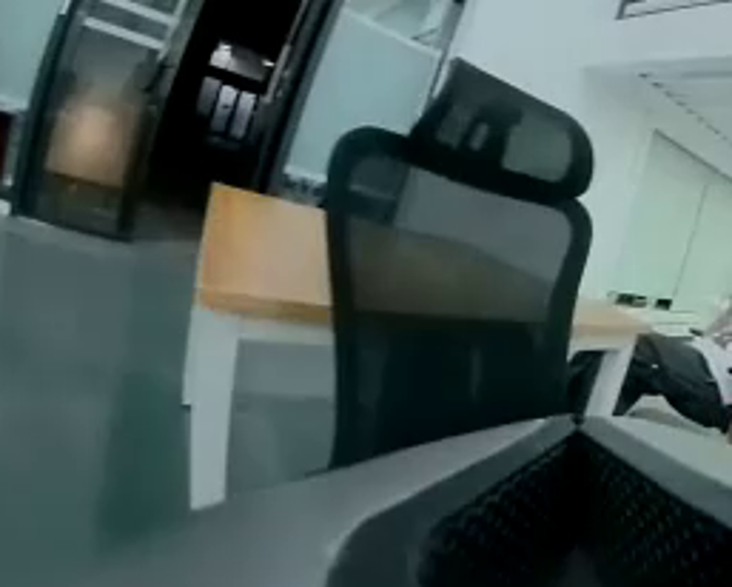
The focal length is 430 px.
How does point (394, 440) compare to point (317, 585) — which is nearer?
point (317, 585)

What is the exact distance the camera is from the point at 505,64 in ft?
9.614

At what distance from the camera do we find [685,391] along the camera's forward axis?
1239mm

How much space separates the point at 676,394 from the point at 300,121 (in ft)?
9.131

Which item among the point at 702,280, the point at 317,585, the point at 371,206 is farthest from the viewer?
the point at 702,280

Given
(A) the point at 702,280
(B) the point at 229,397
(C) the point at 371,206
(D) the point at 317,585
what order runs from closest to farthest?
1. (D) the point at 317,585
2. (C) the point at 371,206
3. (B) the point at 229,397
4. (A) the point at 702,280

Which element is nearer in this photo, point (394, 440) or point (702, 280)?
point (394, 440)

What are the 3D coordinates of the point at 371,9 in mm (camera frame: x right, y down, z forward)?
(-111, -1994, 2849)

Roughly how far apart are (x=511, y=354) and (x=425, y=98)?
2.945 metres

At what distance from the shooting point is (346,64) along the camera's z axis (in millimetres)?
2935

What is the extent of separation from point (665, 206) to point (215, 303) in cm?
497.9

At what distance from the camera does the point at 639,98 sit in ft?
10.899

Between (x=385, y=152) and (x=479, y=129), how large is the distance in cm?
13.8

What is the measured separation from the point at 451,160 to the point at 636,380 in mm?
1233

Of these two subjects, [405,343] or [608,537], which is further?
[405,343]

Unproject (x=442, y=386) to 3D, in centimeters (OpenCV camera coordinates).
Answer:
(10.1, 13.1, 61.7)

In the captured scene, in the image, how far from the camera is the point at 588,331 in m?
0.779

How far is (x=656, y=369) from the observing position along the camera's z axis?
1.284 m

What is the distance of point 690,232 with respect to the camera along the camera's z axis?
14.082 feet

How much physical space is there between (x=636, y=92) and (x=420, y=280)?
410.0 cm

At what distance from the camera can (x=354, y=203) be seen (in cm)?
54.0

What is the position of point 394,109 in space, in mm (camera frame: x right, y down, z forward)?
(141, -1342, 3122)

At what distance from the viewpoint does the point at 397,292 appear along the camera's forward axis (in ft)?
1.881
